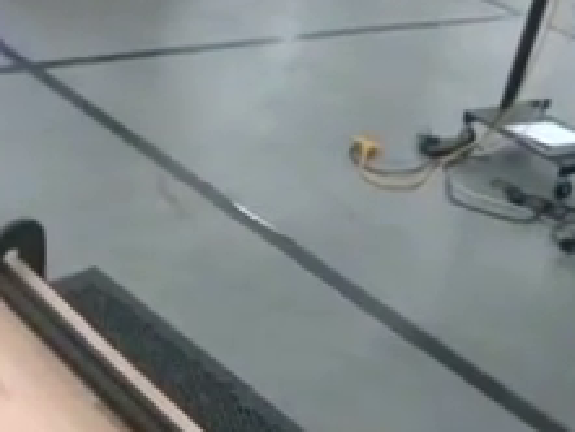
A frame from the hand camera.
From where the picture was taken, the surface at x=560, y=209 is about 303 cm away.
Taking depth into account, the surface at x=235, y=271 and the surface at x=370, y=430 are 69 cm apart.
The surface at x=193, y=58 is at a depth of 382 cm.
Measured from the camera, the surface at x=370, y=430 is 191 cm away.
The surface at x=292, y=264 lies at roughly 250 cm from the camera.
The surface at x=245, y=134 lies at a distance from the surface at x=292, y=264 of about 88 cm.
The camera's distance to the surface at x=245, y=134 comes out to 324 cm.
